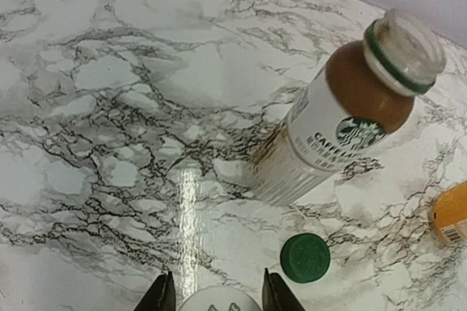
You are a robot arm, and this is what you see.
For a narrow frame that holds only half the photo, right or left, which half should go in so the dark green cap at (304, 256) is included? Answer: right
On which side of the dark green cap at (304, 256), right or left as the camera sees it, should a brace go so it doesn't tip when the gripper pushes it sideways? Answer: right
